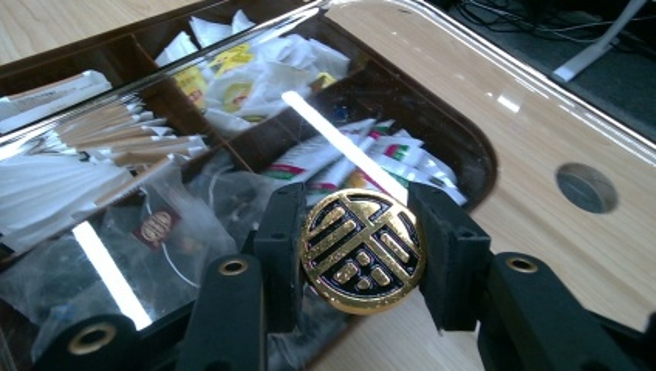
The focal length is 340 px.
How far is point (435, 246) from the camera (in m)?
0.079
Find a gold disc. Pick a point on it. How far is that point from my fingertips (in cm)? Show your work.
Where the fingertips would meet: at (354, 205), depth ≈ 11.2 cm
Gold disc: at (362, 251), depth ≈ 8.5 cm
Forward = object depth - fingertip depth = 8.5 - 11.2 = -2.7 cm
Right of the fingertips ≈ 0.0 cm
Down from the fingertips ≈ 1.0 cm
Straight-line distance = √(forward² + right² + down²) = √((-2.7)² + 0.0² + 1.0²) = 2.9 cm
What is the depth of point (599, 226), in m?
0.255
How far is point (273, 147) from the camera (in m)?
0.230
